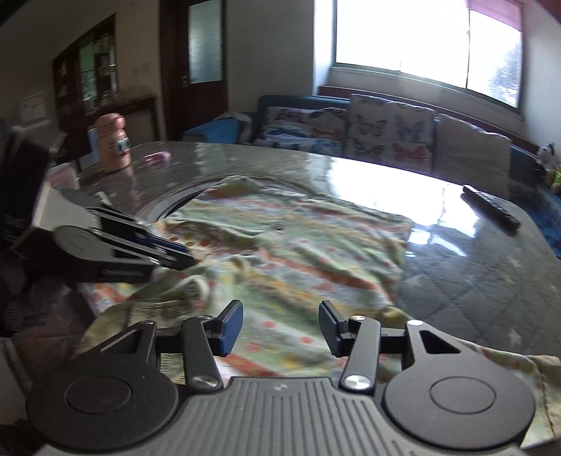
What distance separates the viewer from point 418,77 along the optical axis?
1.899 meters

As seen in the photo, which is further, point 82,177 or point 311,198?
point 82,177

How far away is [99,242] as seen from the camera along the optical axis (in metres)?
0.156

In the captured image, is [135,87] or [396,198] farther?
[135,87]

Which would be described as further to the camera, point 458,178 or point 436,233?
point 458,178

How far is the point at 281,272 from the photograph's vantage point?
0.891 ft

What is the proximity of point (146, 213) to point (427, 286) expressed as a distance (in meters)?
0.415

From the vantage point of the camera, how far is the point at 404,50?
1841mm

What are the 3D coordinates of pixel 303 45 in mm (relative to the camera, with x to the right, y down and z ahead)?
(184, -1548, 1609)

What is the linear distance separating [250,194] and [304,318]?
0.877 ft

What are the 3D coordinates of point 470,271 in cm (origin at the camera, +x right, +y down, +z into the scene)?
(24.7, 3.7, 27.0)

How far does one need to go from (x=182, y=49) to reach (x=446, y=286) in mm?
3146

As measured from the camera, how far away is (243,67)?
1850mm

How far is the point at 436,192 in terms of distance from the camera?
46.7 cm

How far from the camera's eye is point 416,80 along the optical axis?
1.868 metres

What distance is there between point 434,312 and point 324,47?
243.2cm

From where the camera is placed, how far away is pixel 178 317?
0.678 ft

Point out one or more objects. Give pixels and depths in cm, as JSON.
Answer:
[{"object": "long black remote control", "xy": [491, 210], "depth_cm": 40.1}, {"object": "pink cartoon-faced bottle", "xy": [114, 143], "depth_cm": 52.4}, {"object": "glossy grey quilted-pattern table", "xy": [455, 280], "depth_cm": 25.9}]
